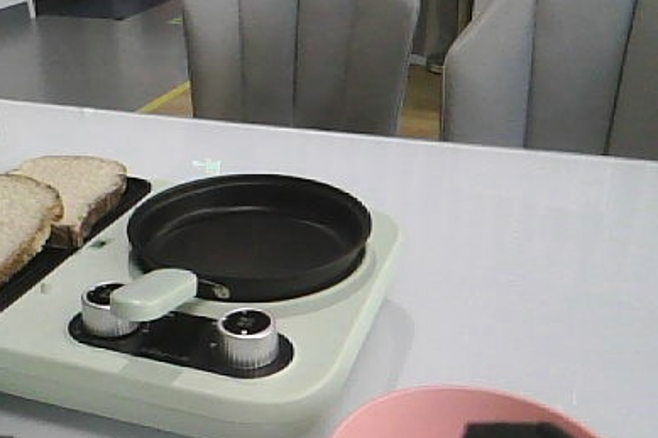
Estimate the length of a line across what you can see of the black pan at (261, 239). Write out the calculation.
Actual size ≈ 15.6 cm
Edges: (129, 237), (367, 237)
Apparent size = 367 − 129 = 238 px
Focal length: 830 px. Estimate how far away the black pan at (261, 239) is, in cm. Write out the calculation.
Depth = focal length × actual size ÷ apparent size = 830 × 15.6 ÷ 238 = 54.4 cm
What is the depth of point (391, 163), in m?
0.860
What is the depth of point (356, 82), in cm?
178.5
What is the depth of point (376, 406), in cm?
40.4
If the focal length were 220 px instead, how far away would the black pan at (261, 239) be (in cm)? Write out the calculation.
Depth = focal length × actual size ÷ apparent size = 220 × 15.6 ÷ 238 = 14.4 cm
